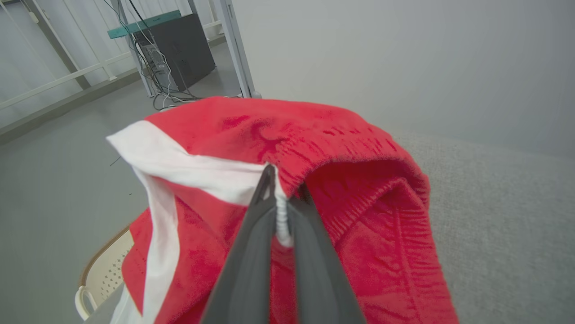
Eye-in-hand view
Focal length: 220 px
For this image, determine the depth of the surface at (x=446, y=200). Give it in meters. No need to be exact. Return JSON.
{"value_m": 0.19}

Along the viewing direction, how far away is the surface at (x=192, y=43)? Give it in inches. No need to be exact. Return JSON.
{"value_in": 61}

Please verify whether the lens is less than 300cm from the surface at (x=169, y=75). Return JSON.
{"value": true}

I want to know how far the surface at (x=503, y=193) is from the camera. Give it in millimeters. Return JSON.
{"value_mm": 183}

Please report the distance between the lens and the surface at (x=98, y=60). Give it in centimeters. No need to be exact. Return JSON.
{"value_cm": 170}

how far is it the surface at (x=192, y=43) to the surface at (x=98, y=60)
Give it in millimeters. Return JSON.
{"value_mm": 864}

